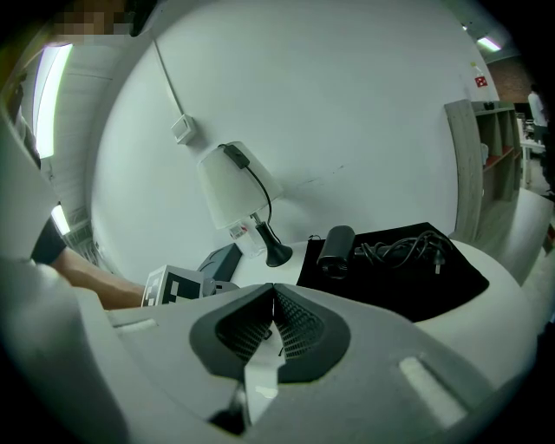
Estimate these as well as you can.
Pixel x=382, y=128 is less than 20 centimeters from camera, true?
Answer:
No.
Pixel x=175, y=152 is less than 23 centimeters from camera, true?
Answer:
No.
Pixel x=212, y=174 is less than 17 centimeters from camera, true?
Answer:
No.
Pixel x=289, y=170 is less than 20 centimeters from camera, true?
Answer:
No.
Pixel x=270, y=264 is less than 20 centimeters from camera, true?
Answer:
No.
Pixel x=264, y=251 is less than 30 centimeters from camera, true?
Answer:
No.
